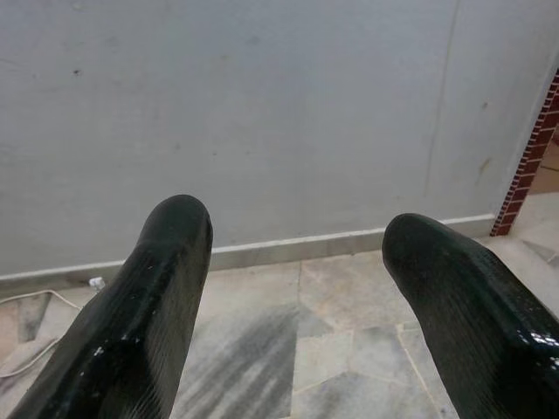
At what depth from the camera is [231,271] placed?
3.734 feet

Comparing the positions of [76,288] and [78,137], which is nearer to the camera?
[78,137]

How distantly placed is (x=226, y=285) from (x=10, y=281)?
647mm

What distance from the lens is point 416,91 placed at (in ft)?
2.909

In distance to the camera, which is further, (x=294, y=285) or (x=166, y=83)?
(x=294, y=285)

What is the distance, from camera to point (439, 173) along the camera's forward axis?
41.04 inches

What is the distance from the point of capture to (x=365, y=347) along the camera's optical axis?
0.906 meters

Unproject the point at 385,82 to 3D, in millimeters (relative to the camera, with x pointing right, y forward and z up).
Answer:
(255, 867, 313)

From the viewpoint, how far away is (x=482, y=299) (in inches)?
2.51

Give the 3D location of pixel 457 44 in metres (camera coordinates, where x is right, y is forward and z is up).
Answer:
(0.418, 0.837, 0.393)

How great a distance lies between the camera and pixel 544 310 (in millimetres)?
61

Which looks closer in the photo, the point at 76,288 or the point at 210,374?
the point at 210,374

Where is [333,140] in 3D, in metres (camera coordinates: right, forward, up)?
(0.134, 0.931, 0.183)

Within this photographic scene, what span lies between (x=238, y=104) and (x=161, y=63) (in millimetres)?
192

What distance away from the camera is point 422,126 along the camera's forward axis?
943 mm

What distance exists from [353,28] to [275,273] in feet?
2.354

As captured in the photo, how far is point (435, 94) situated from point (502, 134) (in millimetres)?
262

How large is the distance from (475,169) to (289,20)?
0.693 m

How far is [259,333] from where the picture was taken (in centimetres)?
95.8

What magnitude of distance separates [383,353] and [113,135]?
0.858 metres

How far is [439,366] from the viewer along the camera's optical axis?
78mm
